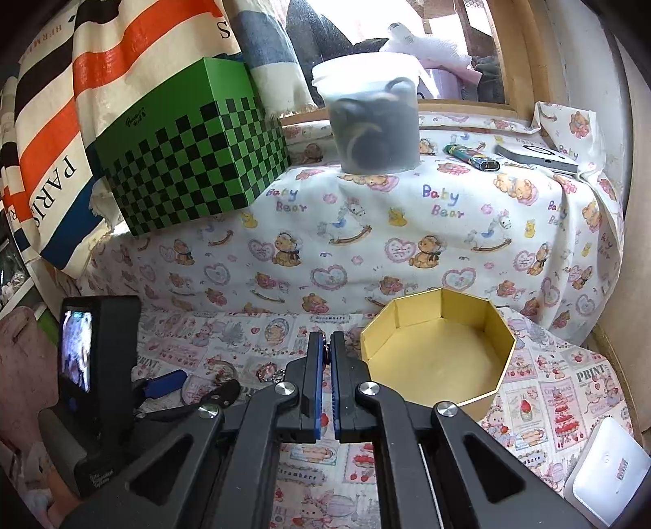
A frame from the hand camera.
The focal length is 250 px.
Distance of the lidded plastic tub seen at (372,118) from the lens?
16.6 centimetres
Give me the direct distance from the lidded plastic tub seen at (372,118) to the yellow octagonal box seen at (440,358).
20.7 centimetres
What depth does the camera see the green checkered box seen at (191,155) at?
16.3 centimetres
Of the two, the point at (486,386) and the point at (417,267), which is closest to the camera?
the point at (486,386)
